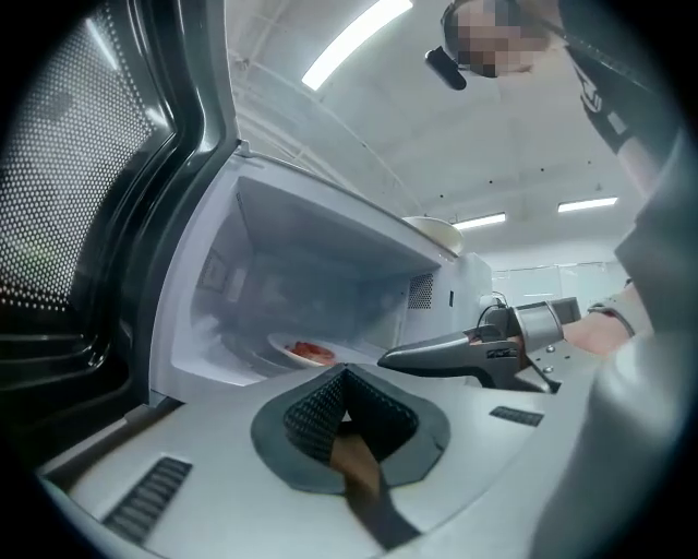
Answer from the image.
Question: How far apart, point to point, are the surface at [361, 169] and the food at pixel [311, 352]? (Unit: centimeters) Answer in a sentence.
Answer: The distance is about 299.8 centimeters.

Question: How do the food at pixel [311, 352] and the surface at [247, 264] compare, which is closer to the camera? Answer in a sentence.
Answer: The food at pixel [311, 352] is closer.

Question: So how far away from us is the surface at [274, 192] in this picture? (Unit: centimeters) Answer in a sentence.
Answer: I'd estimate 14.2 centimeters.

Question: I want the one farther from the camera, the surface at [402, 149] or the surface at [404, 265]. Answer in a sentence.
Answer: The surface at [402, 149], it's more distant.

